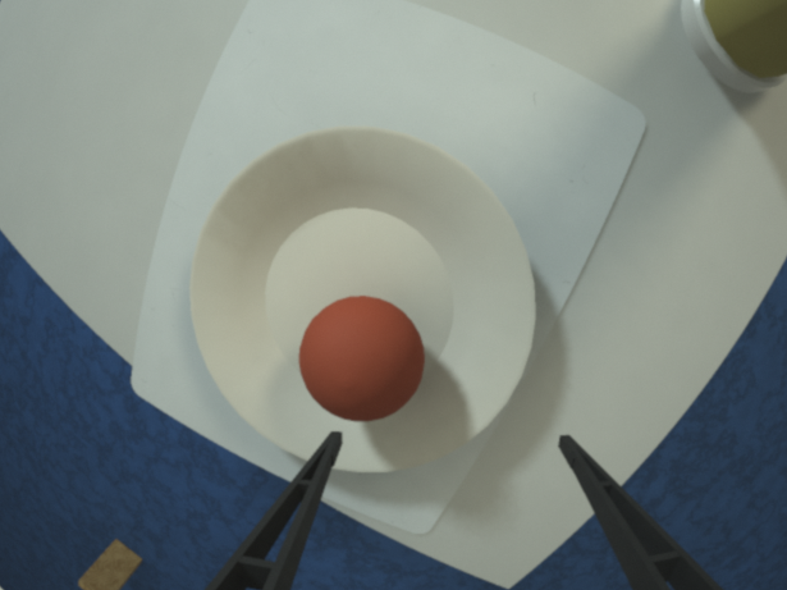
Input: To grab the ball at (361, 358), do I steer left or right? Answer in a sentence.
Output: The ball at (361, 358) lies to the gripper's left.
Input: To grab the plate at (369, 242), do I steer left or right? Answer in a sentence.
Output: The plate at (369, 242) lies to the gripper's left.
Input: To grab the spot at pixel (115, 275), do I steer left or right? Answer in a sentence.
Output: The spot at pixel (115, 275) lies to the gripper's left.
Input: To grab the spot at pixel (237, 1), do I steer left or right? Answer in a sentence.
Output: The spot at pixel (237, 1) lies to the gripper's left.
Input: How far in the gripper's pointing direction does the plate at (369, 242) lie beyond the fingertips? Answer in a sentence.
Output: For the fingertips to be even with the plate at (369, 242), the arm must advance 4.9 in.
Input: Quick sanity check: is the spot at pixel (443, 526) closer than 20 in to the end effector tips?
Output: yes
